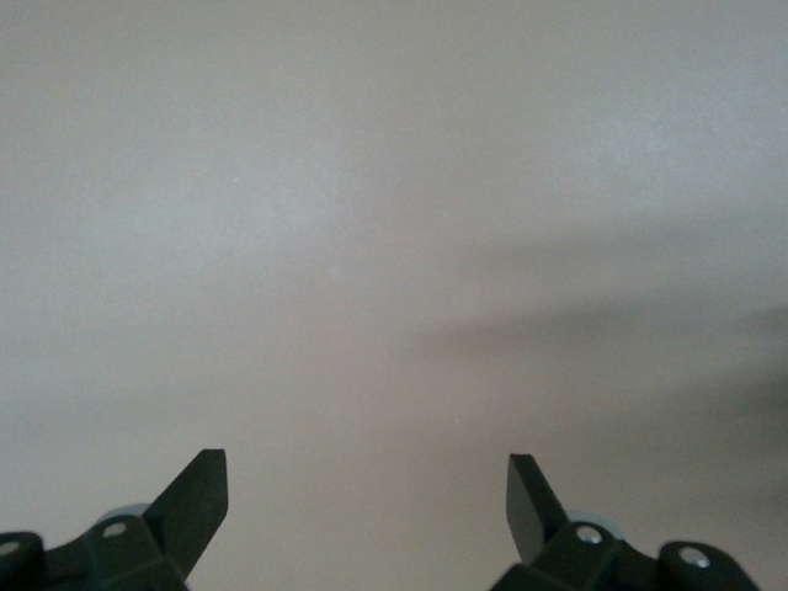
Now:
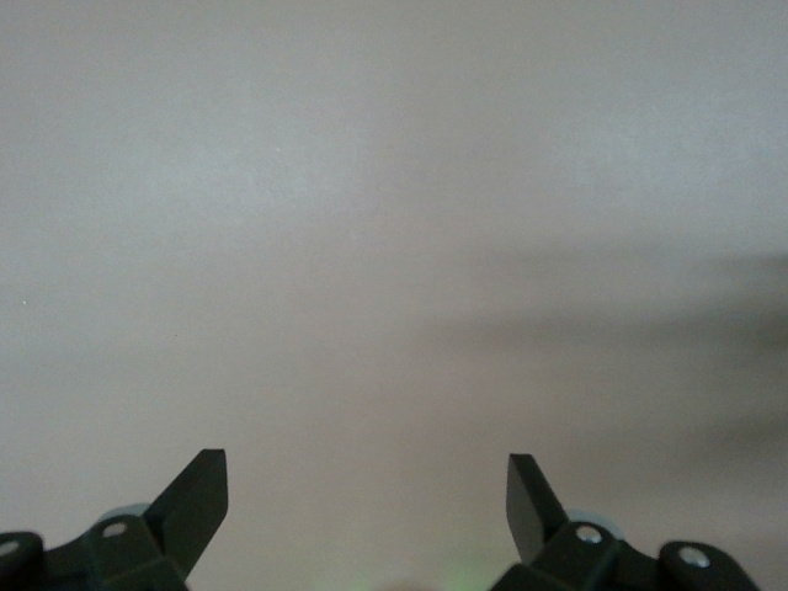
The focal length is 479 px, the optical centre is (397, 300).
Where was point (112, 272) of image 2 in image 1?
[58, 337]
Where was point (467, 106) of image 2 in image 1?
[451, 108]
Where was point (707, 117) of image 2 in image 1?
[737, 93]
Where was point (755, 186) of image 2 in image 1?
out of view
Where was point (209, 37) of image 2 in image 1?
[145, 58]
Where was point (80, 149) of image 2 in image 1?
[9, 200]
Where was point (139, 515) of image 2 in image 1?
on the gripper
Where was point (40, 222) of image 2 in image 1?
out of view
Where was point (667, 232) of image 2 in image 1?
[703, 232]
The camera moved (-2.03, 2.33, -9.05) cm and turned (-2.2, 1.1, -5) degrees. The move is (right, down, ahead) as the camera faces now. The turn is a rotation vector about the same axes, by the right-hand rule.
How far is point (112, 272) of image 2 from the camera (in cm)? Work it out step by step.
Match in image 1: (58, 337)
Lens distortion: small
Corrected for the turn = (58, 337) rotated by (2.2, -1.1, 5) degrees = (43, 289)
Parallax in x = 43 - 112 = -69 px
Pixels from centre = 43 - 397 = -354 px
Depth = (focal length * move right - pixels from centre * move ahead) / parallax = (479 * (-2.03) - (-354) * (-9.05)) / (-69) = (-972.37 - 3203.7) / (-69) = -4176.07 / (-69) = 60.5 cm
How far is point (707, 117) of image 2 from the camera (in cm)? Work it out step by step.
Match in image 1: (737, 93)
Lens distortion: small
Corrected for the turn = (737, 93) rotated by (2.2, -1.1, 5) degrees = (746, 104)
Parallax in x = 746 - 707 = 39 px
Pixels from centre = 746 - 397 = 349 px
Depth = (focal length * move right - pixels from centre * move ahead) / parallax = (479 * (-2.03) - 349 * (-9.05)) / 39 = (-972.37 - (-3158.45)) / 39 = 2186.08 / 39 = 56.1 cm
